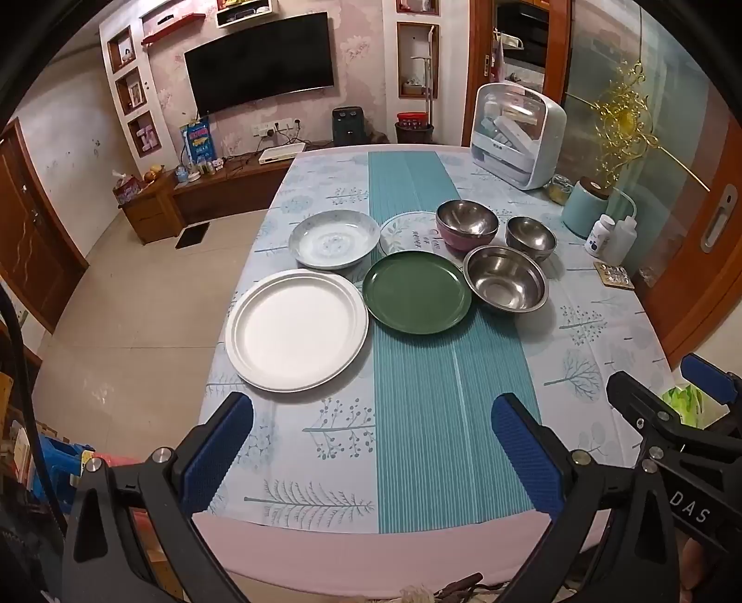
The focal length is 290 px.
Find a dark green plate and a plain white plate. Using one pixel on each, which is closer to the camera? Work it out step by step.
Dark green plate: pixel (413, 291), depth ≈ 46.0 cm
Plain white plate: pixel (333, 239), depth ≈ 55.9 cm
Compare the depths: 46.0 < 55.9
Closer: dark green plate
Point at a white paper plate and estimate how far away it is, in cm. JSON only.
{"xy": [300, 325], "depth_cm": 43.8}
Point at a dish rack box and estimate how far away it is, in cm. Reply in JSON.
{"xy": [519, 124], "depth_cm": 57.5}
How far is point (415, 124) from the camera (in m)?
1.536
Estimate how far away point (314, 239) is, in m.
0.561
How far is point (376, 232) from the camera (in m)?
0.533
